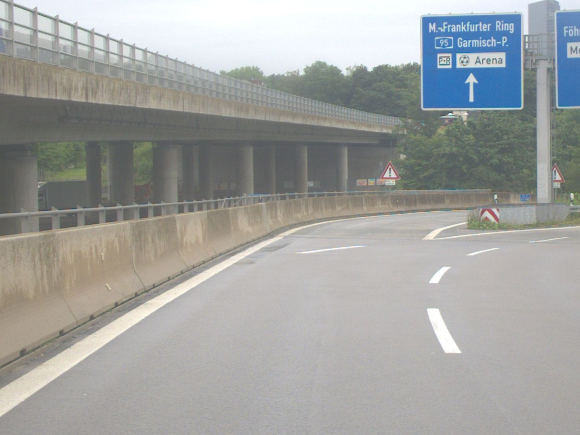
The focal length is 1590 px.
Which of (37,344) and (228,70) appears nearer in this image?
(37,344)

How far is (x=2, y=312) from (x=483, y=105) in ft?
197

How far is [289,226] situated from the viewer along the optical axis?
54810 mm

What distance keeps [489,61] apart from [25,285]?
5886 cm

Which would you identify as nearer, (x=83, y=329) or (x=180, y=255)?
(x=83, y=329)

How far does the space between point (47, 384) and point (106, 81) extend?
86.3ft

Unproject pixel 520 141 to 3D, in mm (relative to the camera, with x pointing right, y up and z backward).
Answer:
(10296, 3379, -70819)

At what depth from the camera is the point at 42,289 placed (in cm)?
1499

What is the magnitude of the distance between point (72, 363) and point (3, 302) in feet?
3.37

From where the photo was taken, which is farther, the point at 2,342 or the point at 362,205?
the point at 362,205

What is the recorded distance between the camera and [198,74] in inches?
2278

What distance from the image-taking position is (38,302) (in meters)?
14.6

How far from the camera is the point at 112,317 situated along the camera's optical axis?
60.1 ft

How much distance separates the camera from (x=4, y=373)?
1259cm

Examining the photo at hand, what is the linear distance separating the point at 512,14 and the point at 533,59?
2.23 metres

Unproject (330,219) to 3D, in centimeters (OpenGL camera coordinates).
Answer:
(179, -8, -6955)

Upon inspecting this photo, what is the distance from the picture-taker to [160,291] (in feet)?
74.7

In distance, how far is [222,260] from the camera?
107 ft

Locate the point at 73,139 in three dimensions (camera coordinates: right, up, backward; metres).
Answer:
(-7.20, 2.58, -53.04)

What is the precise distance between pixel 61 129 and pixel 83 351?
36064 millimetres

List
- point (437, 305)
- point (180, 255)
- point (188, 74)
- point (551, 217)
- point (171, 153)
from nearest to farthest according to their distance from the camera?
point (437, 305) < point (180, 255) < point (188, 74) < point (551, 217) < point (171, 153)

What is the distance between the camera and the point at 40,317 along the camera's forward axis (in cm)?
1468

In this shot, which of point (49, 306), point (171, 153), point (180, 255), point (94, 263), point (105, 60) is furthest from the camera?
point (171, 153)
